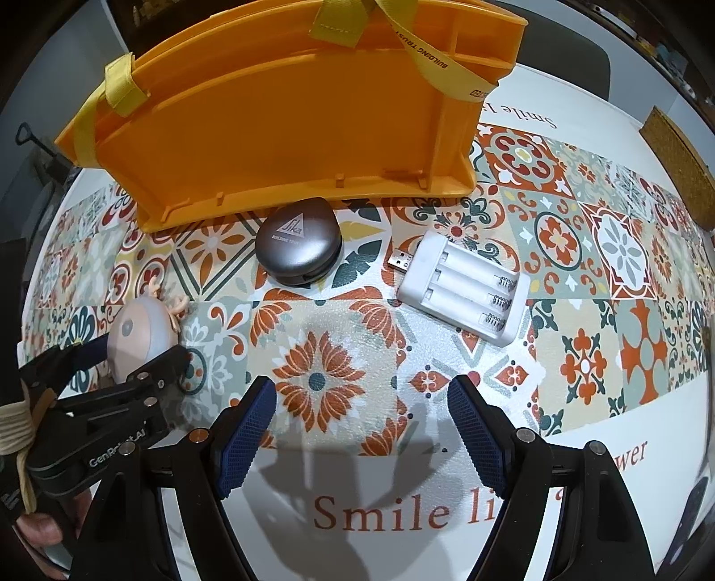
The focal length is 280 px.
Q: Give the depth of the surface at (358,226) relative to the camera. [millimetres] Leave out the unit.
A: 186
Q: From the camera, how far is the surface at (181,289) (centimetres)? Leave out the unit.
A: 18.0
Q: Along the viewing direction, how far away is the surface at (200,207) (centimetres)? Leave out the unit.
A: 18.4
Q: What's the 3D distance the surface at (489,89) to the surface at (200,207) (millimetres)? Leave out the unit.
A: 217
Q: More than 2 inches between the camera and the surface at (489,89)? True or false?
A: true
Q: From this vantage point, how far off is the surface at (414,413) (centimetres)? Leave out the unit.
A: 14.6
